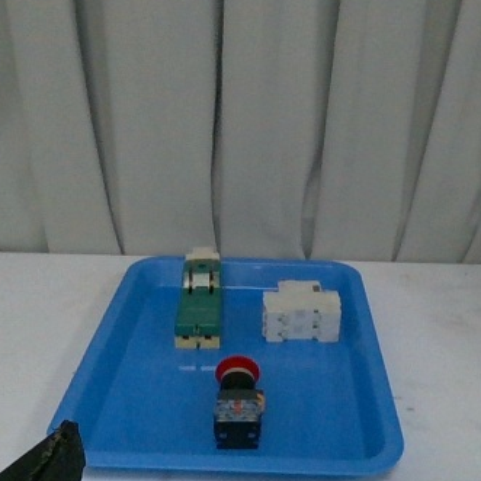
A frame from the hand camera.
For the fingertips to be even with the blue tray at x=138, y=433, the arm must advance twenty-eight centimetres.
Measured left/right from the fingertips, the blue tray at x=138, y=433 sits ten centimetres left.
